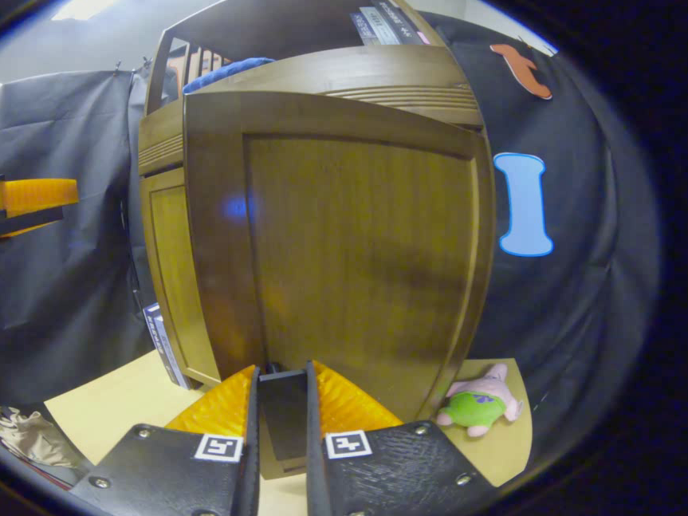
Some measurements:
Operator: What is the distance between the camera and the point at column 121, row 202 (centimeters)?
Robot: The camera is 53.1 centimeters from the point at column 121, row 202.
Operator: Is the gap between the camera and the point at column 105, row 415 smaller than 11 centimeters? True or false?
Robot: false
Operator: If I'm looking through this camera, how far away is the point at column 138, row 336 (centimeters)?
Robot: Estimated at 62.4 centimeters.
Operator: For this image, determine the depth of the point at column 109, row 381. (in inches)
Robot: Roughly 15.6 inches from the viewpoint.
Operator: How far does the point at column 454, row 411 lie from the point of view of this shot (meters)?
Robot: About 0.409 meters.
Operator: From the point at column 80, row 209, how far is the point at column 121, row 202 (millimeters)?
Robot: They're about 142 millimeters apart.
